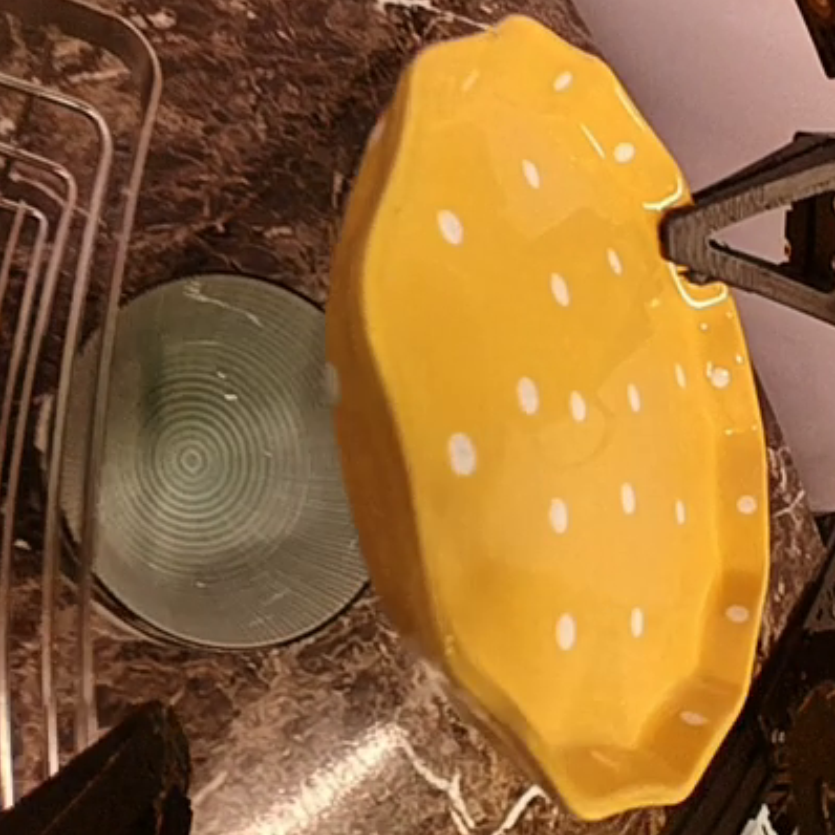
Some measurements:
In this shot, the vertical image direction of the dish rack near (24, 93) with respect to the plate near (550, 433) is up.
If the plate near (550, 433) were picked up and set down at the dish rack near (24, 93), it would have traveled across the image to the left.
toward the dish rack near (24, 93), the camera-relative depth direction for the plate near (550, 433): farther
